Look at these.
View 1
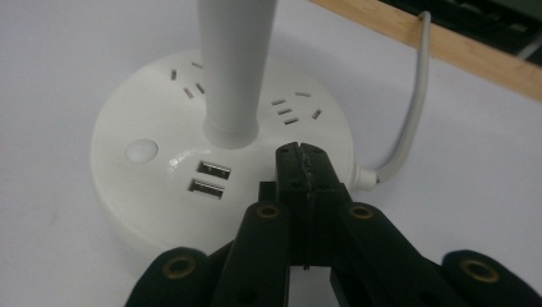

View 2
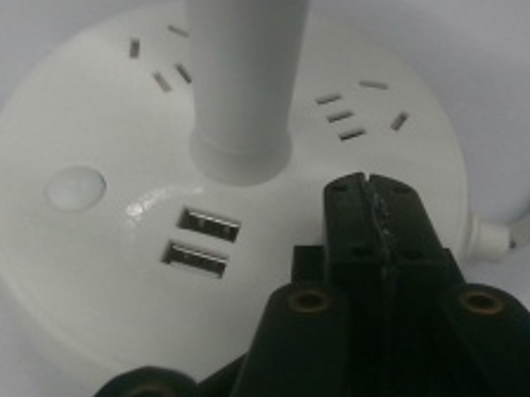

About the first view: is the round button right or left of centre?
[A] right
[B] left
B
